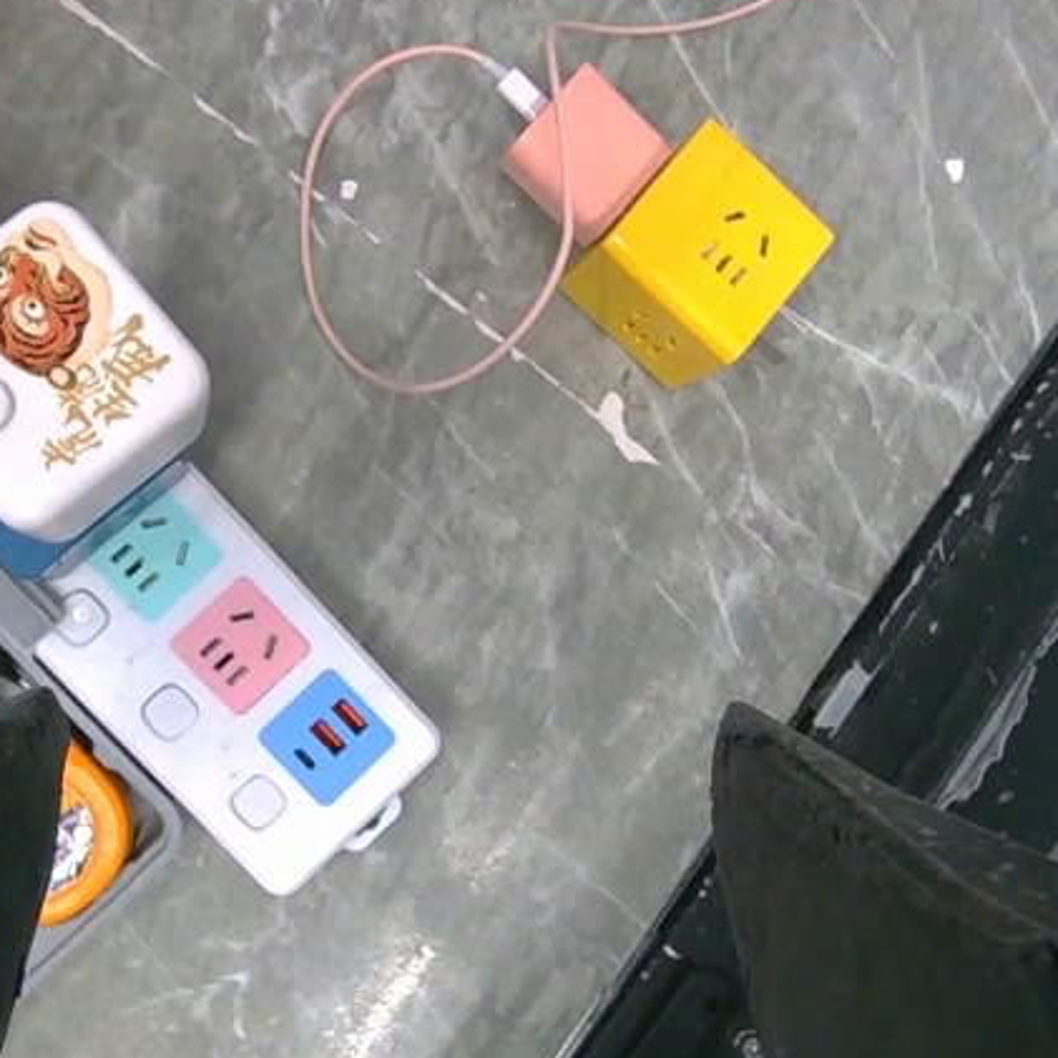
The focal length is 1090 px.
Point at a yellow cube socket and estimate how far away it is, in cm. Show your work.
Location: (704, 260)
Endpoints: (623, 348), (778, 179)
Span in pixels = √((778 - 623)² + (348 - 179)²) = 229 px
Actual span ≈ 7.5 cm
Distance = focal length · actual span / span in pixels = 1090 · 7.5 / 229 = 35.7 cm
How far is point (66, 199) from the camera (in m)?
0.374
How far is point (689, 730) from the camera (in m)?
0.418
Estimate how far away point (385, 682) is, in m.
0.366
